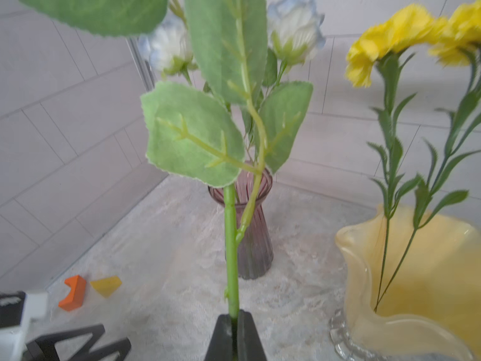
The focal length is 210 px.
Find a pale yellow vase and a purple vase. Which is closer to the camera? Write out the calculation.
Pale yellow vase: at (460, 300), depth ~ 21.0 cm
Purple vase: at (255, 268), depth ~ 44.1 cm
Comparison: 21.0 < 44.1
Closer: pale yellow vase
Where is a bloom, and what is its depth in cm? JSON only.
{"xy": [295, 20], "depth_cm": 24.8}
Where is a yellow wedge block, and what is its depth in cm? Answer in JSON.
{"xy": [105, 285], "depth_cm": 47.6}
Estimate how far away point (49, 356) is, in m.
0.29
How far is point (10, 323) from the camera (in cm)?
23.7
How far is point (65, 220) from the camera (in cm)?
58.6
